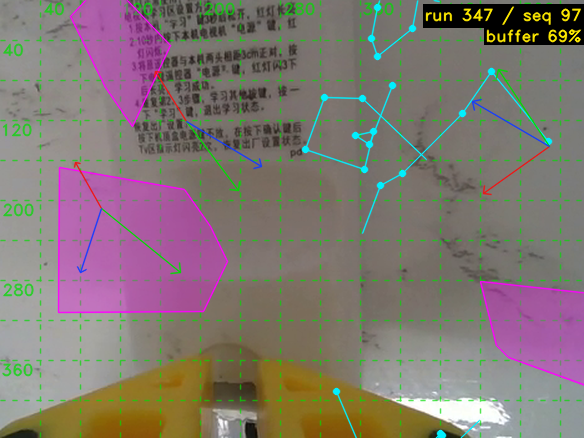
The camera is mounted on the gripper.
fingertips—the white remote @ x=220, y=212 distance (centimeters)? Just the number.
3.3
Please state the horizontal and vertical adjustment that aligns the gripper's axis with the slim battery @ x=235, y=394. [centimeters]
0.0 right, 0.5 down
